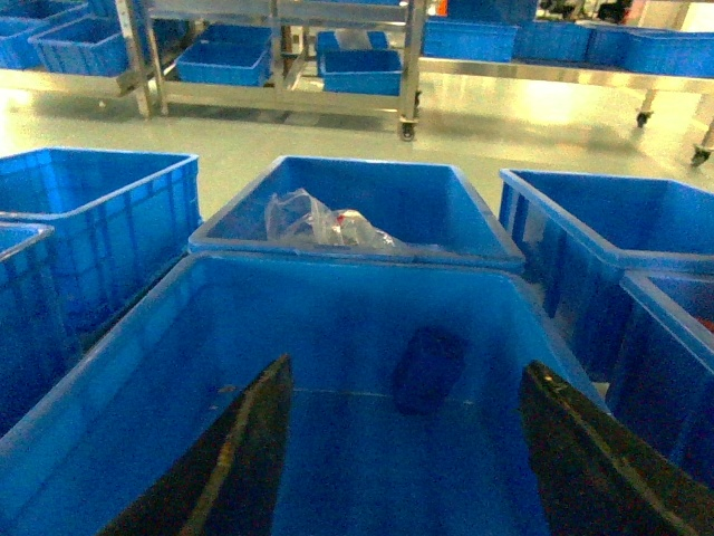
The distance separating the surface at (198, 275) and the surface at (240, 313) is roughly 60 millimeters.
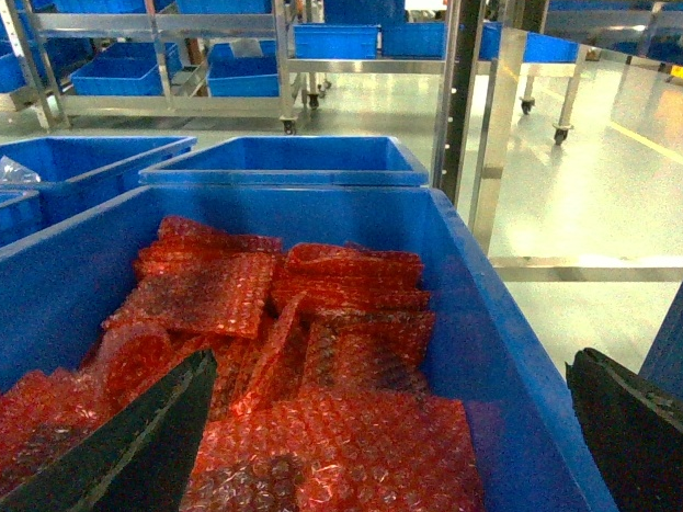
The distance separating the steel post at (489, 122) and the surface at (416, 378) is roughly 502 millimeters.
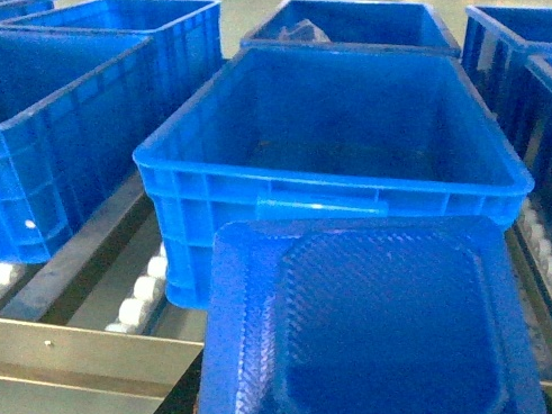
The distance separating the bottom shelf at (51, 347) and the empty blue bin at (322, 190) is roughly 298 millimeters.
